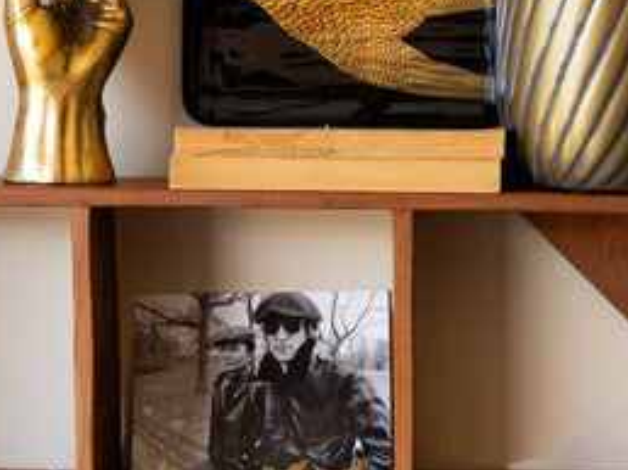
Operator: Less than 50 cm from the camera: is that where the striped ceramic planter is?
Robot: No.
Operator: What's the distance between the black and white photo at (261, 383) and the gold hand candle holder at (57, 15)? Use a full sentence.
Robot: The Euclidean distance from the black and white photo at (261, 383) to the gold hand candle holder at (57, 15) measures 26.4 cm.
Operator: How far back from the lens is the point at (324, 79)? Use a full sentence.
Robot: The point at (324, 79) lies at roughly 119.8 cm from the camera.
